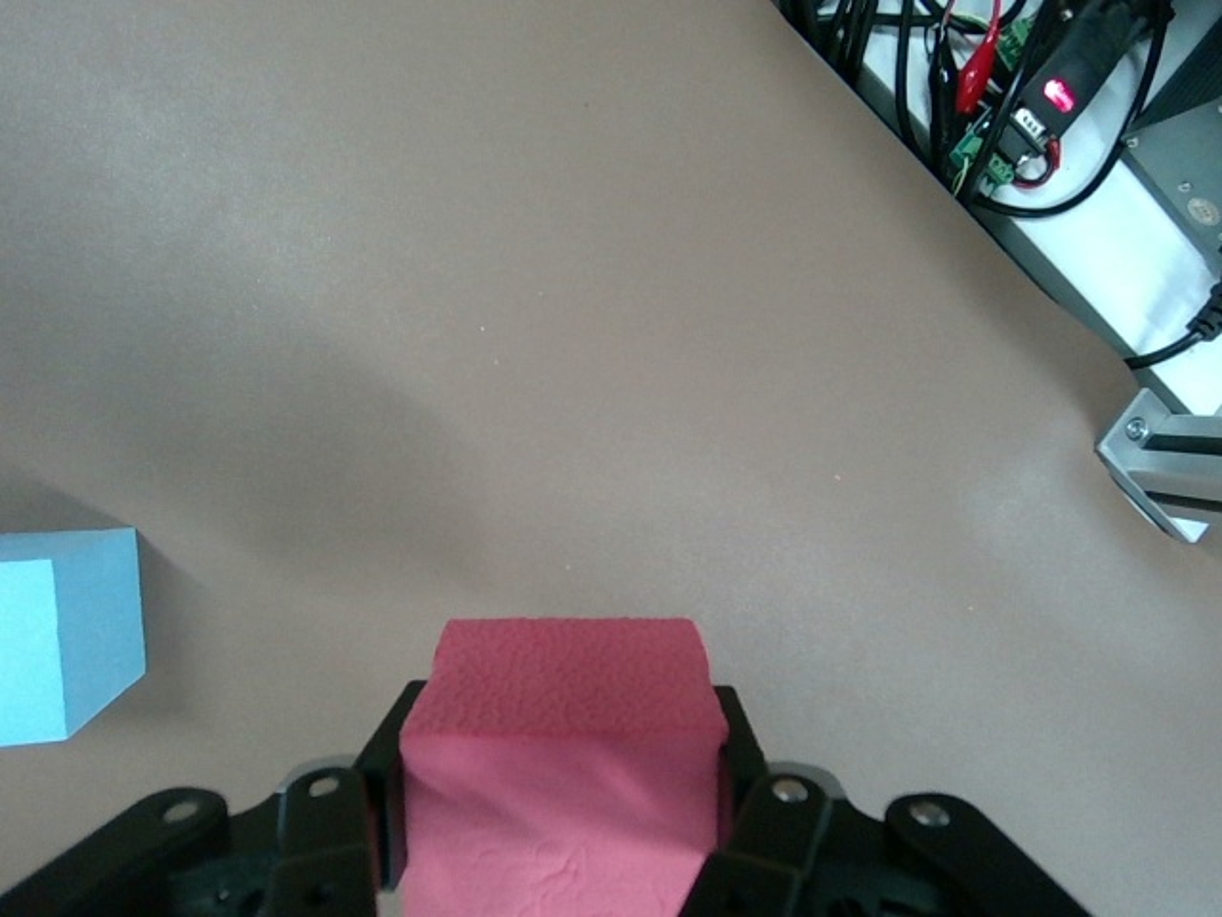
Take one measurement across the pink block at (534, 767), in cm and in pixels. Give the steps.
Actual span ~ 5.3 cm
Edge pixels: (405, 767), (716, 767)
Apparent span = 716 - 405 = 311 px
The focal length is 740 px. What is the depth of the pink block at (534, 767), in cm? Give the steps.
Depth = focal length * actual span / apparent span = 740 * 5.3 / 311 = 12.6 cm
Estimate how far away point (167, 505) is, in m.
0.29
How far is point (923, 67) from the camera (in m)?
0.34
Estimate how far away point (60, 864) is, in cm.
9.5
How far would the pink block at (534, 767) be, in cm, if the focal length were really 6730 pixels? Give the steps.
Depth = focal length * actual span / apparent span = 6730 * 5.3 / 311 = 114.7 cm
